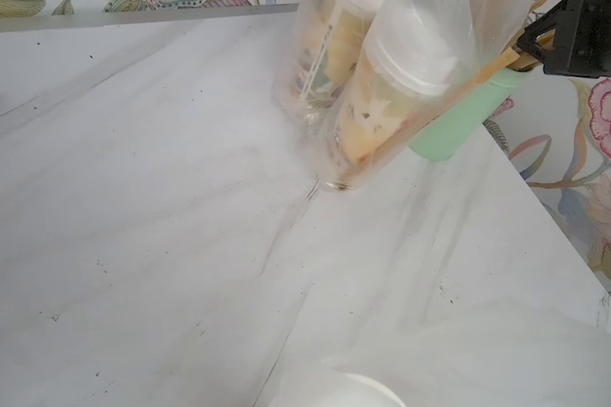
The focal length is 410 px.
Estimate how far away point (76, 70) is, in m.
0.41
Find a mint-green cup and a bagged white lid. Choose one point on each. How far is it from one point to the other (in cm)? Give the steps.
Mint-green cup: at (446, 134), depth ≈ 51.6 cm
Bagged white lid: at (410, 51), depth ≈ 31.2 cm
Difference across the image ≈ 8.6 cm
Depth difference = 51.6 - 31.2 = 20.4 cm
Distance = √(difference across the image² + depth difference²) = √(8.6² + 20.4²) = 22.1 cm
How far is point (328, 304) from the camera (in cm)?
40.2
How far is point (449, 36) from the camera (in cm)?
29.3
